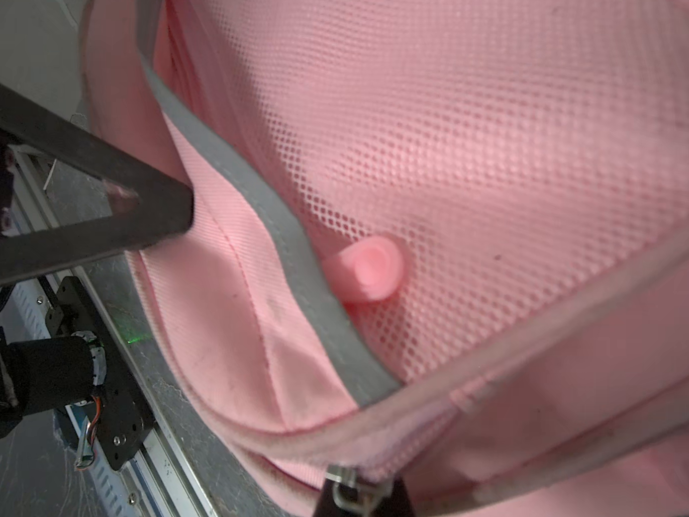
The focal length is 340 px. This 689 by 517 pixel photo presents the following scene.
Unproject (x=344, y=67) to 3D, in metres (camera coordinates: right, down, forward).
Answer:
(0.000, -0.044, 0.086)

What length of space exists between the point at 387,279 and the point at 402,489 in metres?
0.044

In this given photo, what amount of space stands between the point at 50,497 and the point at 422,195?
1.830 ft

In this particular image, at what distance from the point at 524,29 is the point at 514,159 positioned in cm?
2.5

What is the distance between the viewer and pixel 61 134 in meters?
0.104

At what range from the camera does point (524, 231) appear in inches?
2.24

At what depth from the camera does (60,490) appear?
394 mm

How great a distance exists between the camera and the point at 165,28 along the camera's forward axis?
0.139 m

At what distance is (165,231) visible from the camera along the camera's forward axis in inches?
4.51

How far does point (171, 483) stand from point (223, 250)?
0.306 meters

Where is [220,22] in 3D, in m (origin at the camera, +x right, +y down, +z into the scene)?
(-0.042, -0.075, 0.121)

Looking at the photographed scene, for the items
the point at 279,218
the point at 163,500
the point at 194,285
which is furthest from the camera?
the point at 163,500

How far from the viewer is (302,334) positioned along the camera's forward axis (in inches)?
3.07

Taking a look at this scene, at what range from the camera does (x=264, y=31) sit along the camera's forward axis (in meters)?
0.106

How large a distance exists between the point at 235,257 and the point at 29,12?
1.751 ft

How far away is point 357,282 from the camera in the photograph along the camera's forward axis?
0.070 metres

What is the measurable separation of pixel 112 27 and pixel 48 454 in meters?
0.478

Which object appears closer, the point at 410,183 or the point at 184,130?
the point at 410,183

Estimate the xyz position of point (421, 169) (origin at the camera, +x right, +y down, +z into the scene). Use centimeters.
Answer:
(1.6, -1.7, 6.9)

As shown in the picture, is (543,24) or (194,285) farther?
(194,285)

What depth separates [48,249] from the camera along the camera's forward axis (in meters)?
0.102

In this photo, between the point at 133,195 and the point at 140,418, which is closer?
the point at 133,195

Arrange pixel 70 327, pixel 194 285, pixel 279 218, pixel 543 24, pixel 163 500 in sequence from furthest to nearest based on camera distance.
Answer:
pixel 70 327
pixel 163 500
pixel 194 285
pixel 279 218
pixel 543 24
